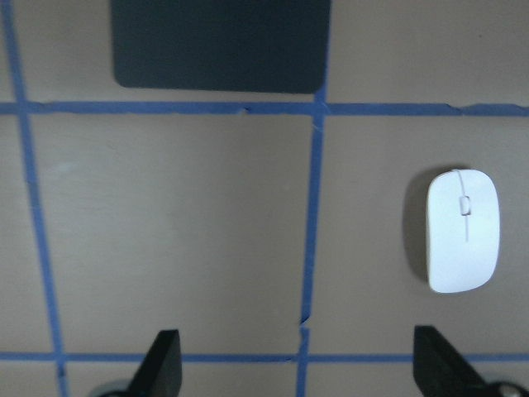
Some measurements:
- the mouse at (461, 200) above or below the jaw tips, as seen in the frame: above
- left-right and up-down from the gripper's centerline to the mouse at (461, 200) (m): right 0.146 and up 0.043
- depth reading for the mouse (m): 0.311
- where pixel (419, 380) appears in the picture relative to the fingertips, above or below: below
